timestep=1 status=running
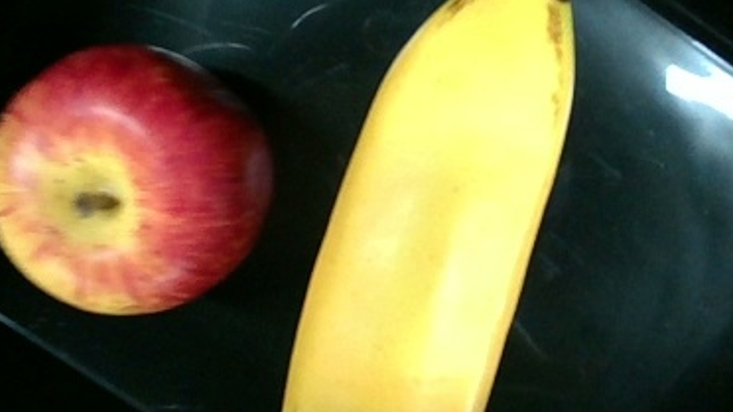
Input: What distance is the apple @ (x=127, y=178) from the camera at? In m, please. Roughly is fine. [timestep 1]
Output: 0.19 metres.
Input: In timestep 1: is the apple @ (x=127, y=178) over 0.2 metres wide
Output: No.
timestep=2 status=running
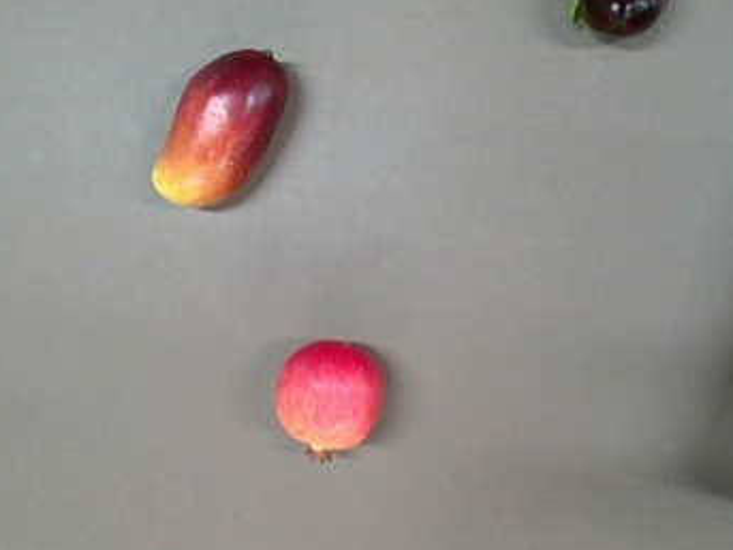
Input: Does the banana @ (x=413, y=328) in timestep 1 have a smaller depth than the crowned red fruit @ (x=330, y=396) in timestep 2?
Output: Yes.
